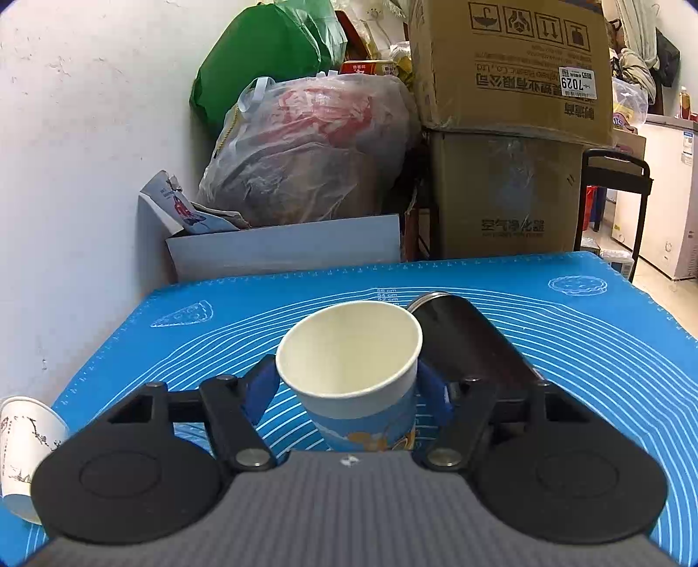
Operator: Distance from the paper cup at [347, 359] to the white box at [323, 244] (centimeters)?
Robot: 27.1
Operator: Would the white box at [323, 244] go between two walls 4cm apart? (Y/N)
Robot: N
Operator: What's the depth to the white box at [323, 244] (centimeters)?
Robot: 42.3
